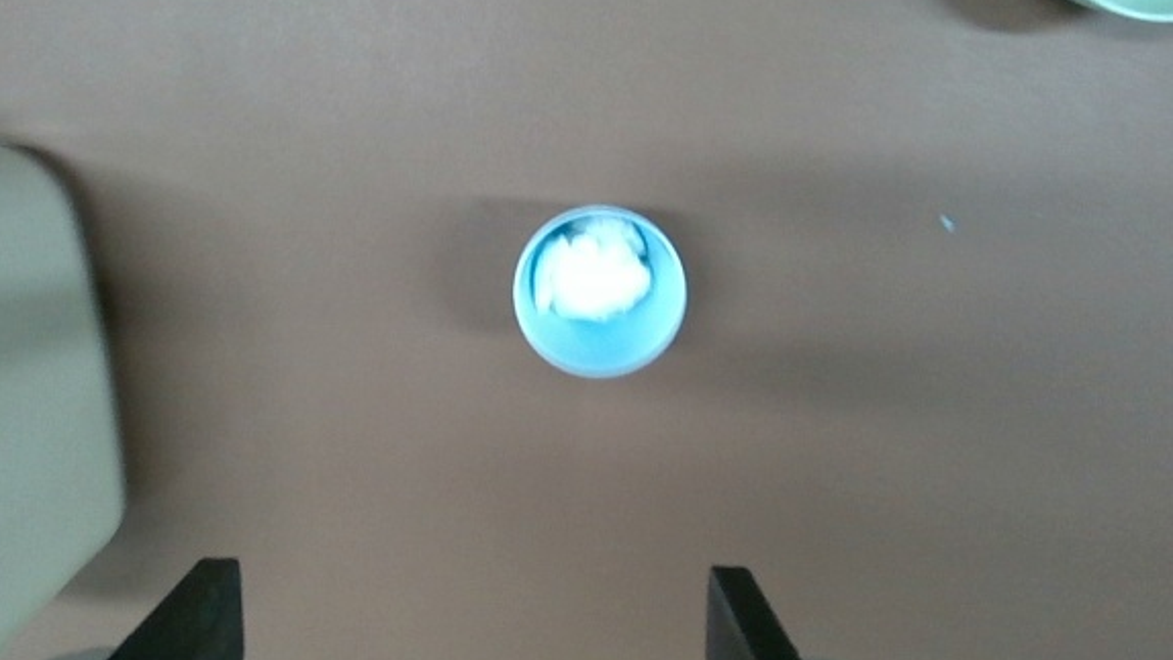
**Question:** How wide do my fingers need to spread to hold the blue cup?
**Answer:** 83mm

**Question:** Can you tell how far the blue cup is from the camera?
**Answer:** 395mm

